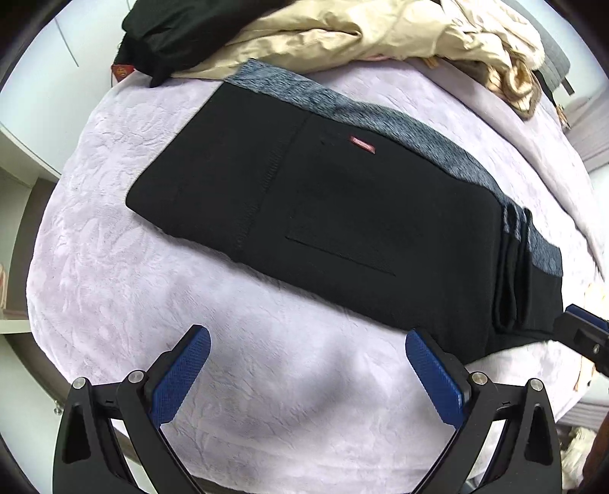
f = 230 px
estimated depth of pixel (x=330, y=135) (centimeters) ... 19
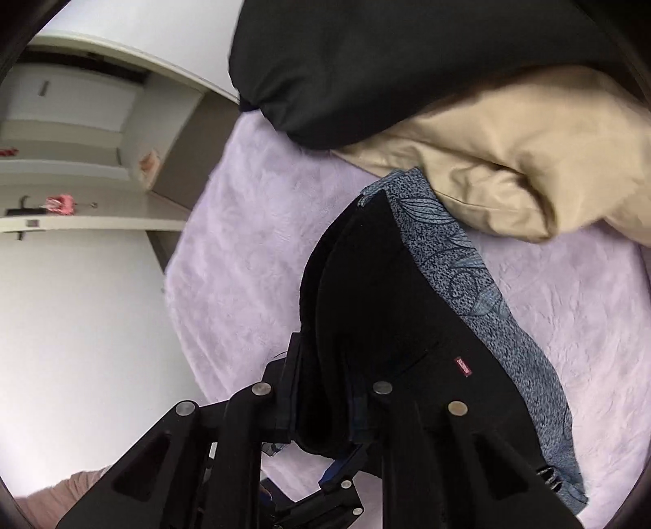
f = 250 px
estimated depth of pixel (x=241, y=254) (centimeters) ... 28
